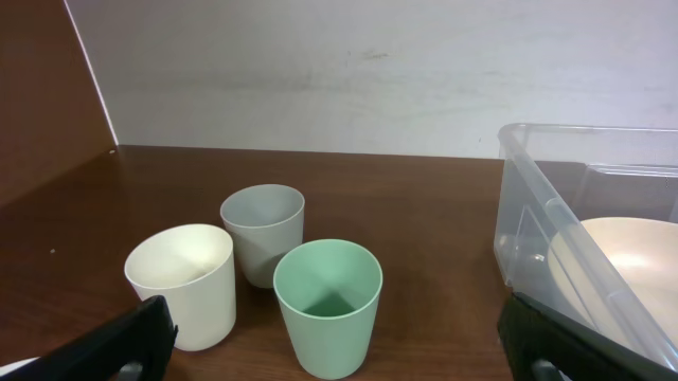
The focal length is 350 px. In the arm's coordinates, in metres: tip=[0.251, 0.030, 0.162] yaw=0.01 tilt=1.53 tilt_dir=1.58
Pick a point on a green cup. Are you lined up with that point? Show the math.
Green cup: pixel (328, 278)
Spot straight below the gripper: below the picture
Error right in the picture ≈ -0.011 m
Error up in the picture ≈ 0.149 m
Picture right, in the arm's axes = (cos(yaw), sin(yaw)) = (cos(0.01), sin(0.01)) = (1.000, 0.010)
Picture up, in the arm's axes = (-sin(yaw), cos(yaw)) = (-0.010, 1.000)
Move = error right × picture right + error up × picture up = -0.011 × (1.000, 0.010) + 0.149 × (-0.010, 1.000) = (-0.012, 0.149) m
New position = tip + move = (0.251, 0.030) + (-0.012, 0.149) = (0.239, 0.179) m
Length of the move = √((-0.012)² + 0.149²) = 0.149 m
Lined up (within 0.02 m)? 0.149 ≥ 0.02, so no
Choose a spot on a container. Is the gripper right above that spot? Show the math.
Container: pixel (587, 173)
Spot straight below the gripper: below the picture
Error right in the picture ≈ 0.246 m
Error up in the picture ≈ 0.244 m
Picture right, in the arm's axes = (cos(yaw), sin(yaw)) = (cos(0.01), sin(0.01)) = (1.000, 0.010)
Picture up, in the arm's axes = (-sin(yaw), cos(yaw)) = (-0.010, 1.000)
Move = error right × picture right + error up × picture up = 0.246 × (1.000, 0.010) + 0.244 × (-0.010, 1.000) = (0.244, 0.246) m
New position = tip + move = (0.251, 0.030) + (0.244, 0.246) = (0.495, 0.276) m
Length of the move = √(0.244² + 0.246²) = 0.346 m
Lined up (within 0.02 m)? 0.346 ≥ 0.02, so no
